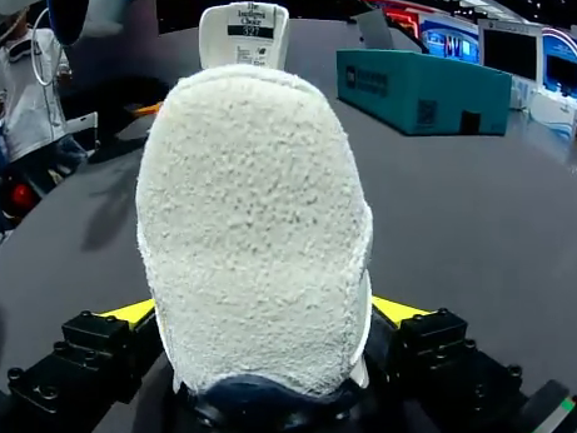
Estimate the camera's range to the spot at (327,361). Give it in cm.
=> ~5.3 centimeters
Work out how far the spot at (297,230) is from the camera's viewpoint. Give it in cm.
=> ~5.0 centimeters
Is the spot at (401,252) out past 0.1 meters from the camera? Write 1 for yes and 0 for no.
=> 1
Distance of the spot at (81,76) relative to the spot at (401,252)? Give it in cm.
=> ~300.8 centimeters
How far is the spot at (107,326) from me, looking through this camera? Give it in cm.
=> ~6.3 centimeters
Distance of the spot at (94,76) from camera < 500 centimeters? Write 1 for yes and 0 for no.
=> 1
